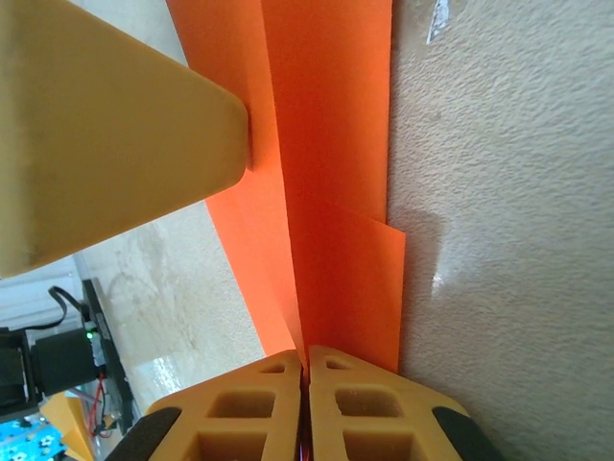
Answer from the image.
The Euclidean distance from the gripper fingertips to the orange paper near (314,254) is 1.3 in.
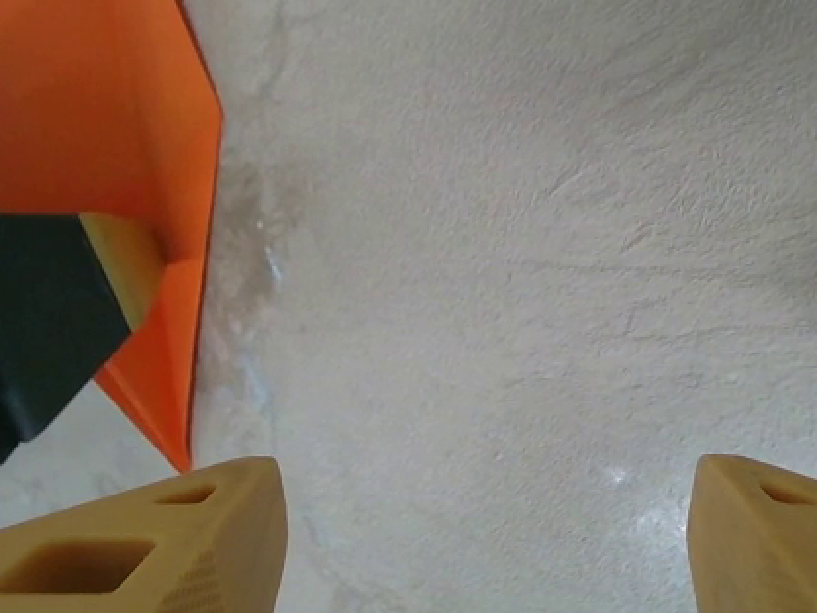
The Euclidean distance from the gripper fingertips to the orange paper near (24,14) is 8.4 in.
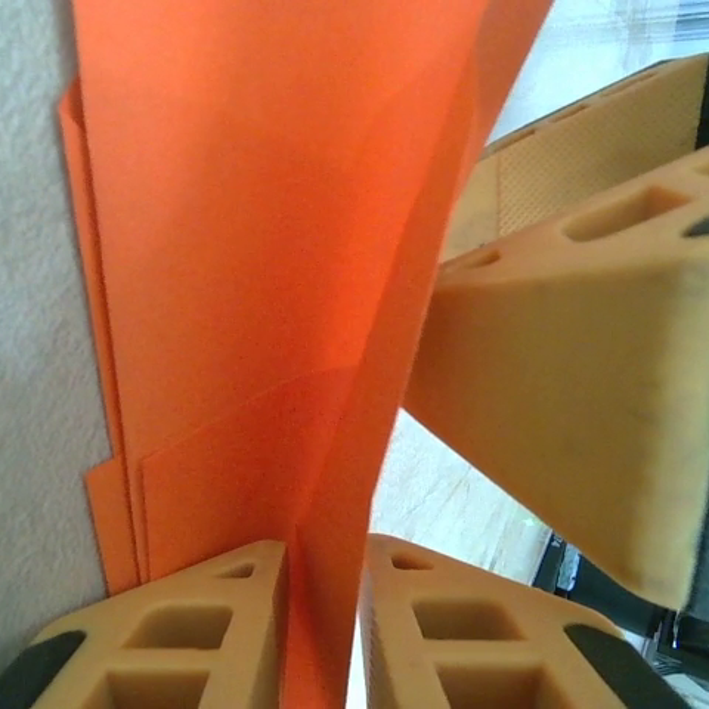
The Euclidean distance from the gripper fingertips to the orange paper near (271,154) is 2.5 in.
